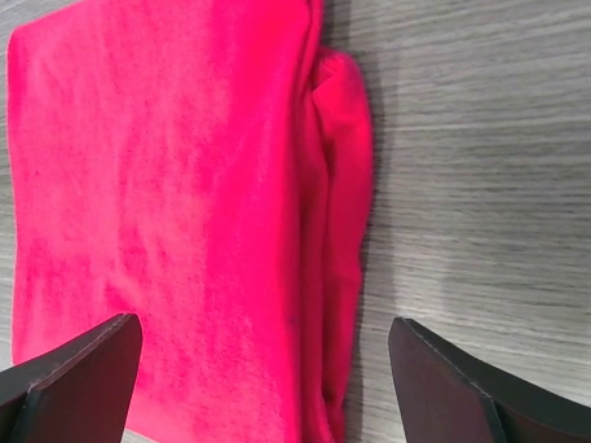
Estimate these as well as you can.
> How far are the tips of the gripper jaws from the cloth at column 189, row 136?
94 millimetres
